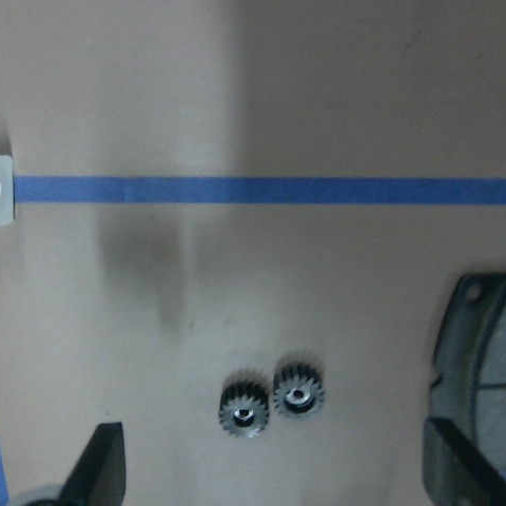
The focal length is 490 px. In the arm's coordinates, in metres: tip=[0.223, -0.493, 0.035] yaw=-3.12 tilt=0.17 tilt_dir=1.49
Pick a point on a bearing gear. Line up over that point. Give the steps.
Bearing gear: pixel (242, 413)
Where the gripper would land: (264, 357)
Error right in the picture ≈ -0.010 m
Error up in the picture ≈ -0.026 m
Picture right, in the arm's axes = (cos(yaw), sin(yaw)) = (cos(-3.12), sin(-3.12)) = (-1.000, -0.022)
Picture up, in the arm's axes = (-sin(yaw), cos(yaw)) = (0.022, -1.000)
Move = error right * picture right + error up * picture up = -0.010 * (-1.000, -0.022) + (-0.026) * (0.022, -1.000) = (0.009, 0.026) m
New position = tip + move = (0.223, -0.493) + (0.009, 0.026) = (0.232, -0.467) m
Distance to move = sqrt(0.009^2 + 0.026^2) = 0.028 m
Lined up already (within 0.02 m)? 0.028 >= 0.02, so no
